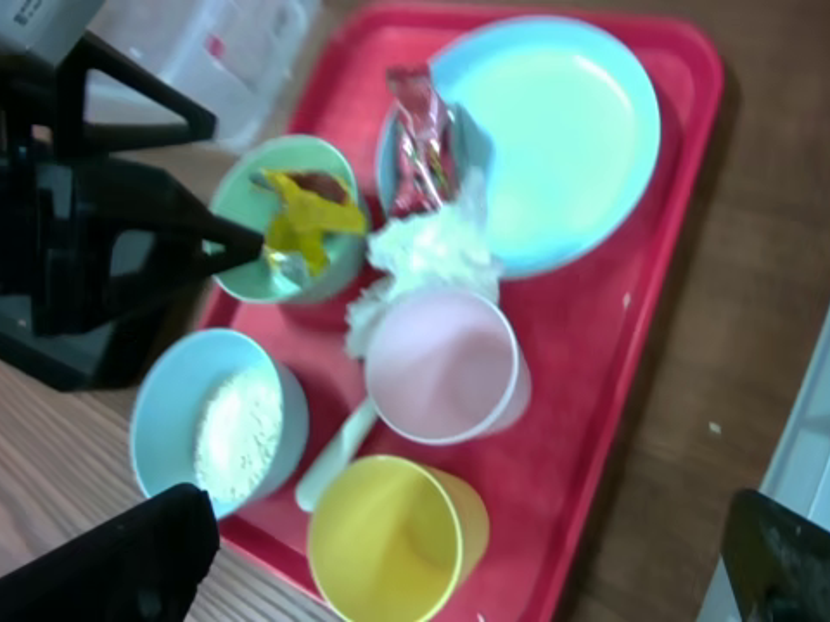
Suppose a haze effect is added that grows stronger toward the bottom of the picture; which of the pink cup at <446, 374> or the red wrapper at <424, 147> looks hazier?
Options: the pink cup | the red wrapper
the pink cup
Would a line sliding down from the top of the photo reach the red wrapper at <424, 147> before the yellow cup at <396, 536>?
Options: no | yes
yes
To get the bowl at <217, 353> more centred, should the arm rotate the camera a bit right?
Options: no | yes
no
